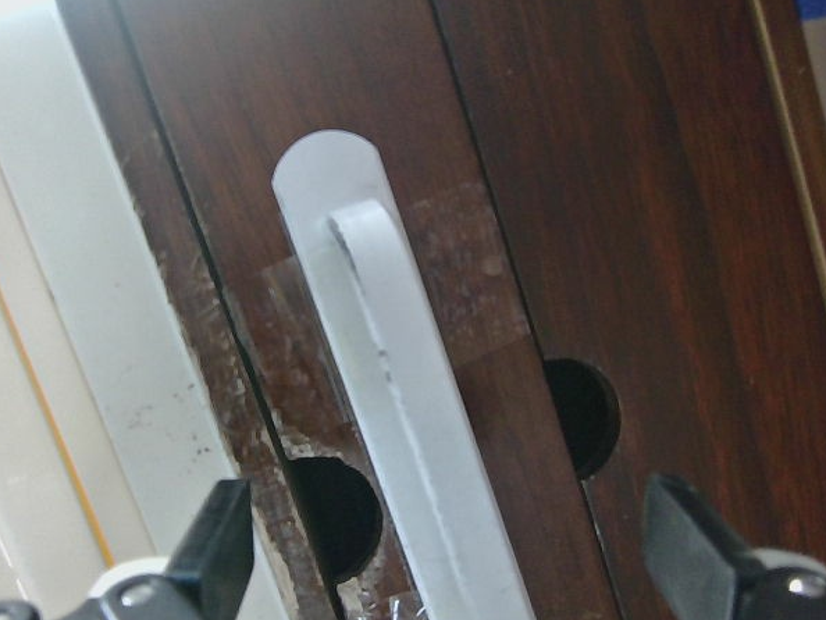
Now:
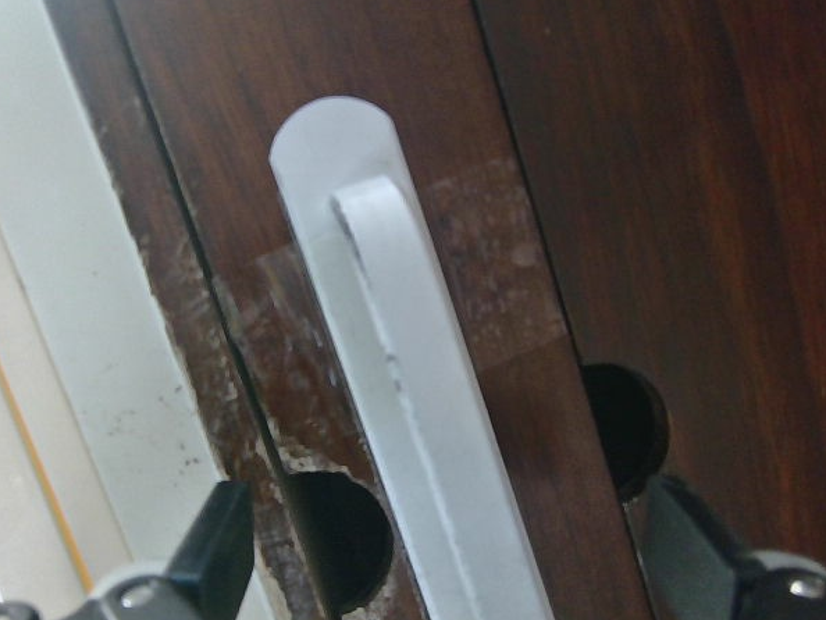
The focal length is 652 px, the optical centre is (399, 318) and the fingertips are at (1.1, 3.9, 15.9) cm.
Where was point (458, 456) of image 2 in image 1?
[439, 436]
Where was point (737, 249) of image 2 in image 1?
[675, 258]
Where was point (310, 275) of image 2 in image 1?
[308, 284]
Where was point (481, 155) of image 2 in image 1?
[454, 179]
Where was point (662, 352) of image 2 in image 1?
[612, 348]
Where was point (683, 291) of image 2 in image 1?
[629, 295]
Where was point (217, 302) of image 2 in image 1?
[226, 309]
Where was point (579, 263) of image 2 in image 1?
[539, 272]
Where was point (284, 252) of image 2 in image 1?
[285, 264]
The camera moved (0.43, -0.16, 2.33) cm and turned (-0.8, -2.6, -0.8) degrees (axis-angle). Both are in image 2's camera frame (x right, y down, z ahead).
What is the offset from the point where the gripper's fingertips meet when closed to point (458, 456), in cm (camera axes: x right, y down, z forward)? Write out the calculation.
In image 1: (439, 436)
Lens distortion: small
With the camera's turn undone = (439, 436) rotated by (0.8, 2.6, 0.8) degrees = (467, 428)
Shift in y = 428 - 456 = -28 px
Pixels from centre = 428 - 318 = 110 px
Depth = (focal length × move down - pixels from centre × move ahead) / shift = (652 × (-0.16) - 110 × 2.33) / (-28) = (-104.32 - 256.3) / (-28) = -360.62 / (-28) = 12.9 cm
Right of the camera = (x - centre x) × depth / focal length = (458 - 399) × 12.9 / 652 = 1.2 cm
Down from the camera = (y - centre y) × depth / focal length = (456 - 318) × 12.9 / 652 = 2.7 cm
From the fingertips = (right, down, depth) - fingertips = (1.2, 2.7, 12.9) - (1.1, 3.9, 15.9) = (0.1, -1.2, -3.0) cm
Between the fingers? maybe
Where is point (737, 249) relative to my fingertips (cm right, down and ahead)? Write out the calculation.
In image 1: (675, 258)
Lens distortion: small
With the camera's turn undone = (675, 258) rotated by (0.8, 2.6, 0.8) degrees = (712, 252)
Shift in x = 712 - 737 = -25 px
Pixels from centre = 712 - 399 = 313 px
Depth = (focal length × move right - pixels from centre × move ahead) / shift = (652 × 0.43 - 313 × 2.33) / (-25) = (280.36 - 729.29) / (-25) = -448.93 / (-25) = 18.0 cm
Right of the camera = (x - centre x) × depth / focal length = (737 - 399) × 18.0 / 652 = 9.3 cm
Down from the camera = (y - centre y) × depth / focal length = (249 - 318) × 18.0 / 652 = -1.9 cm
From the fingertips = (right, down, depth) - fingertips = (9.3, -1.9, 18.0) - (1.1, 3.9, 15.9) = (8.2, -5.8, 2.1) cm
Between the fingers? no
